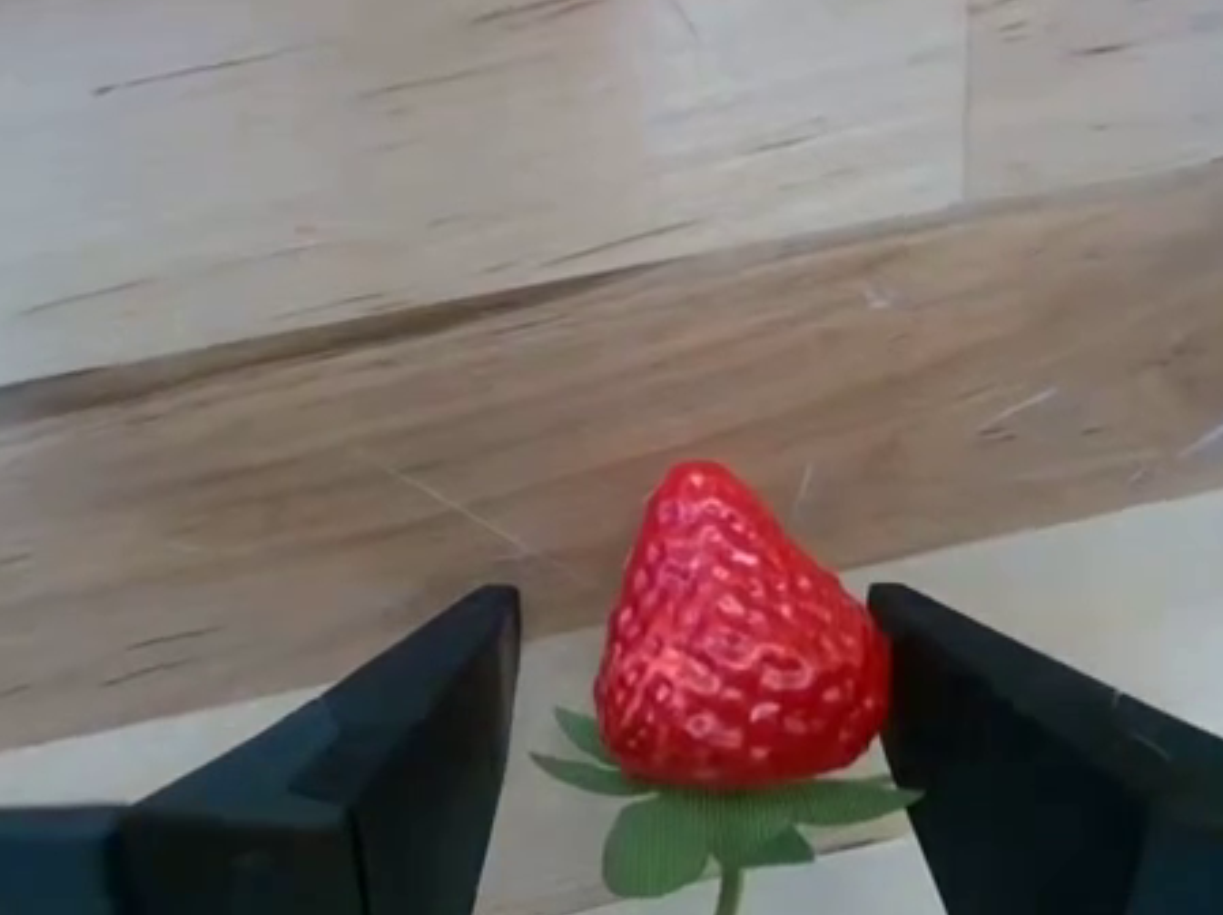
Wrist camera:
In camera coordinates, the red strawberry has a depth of 86mm.
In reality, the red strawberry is 29mm wide.
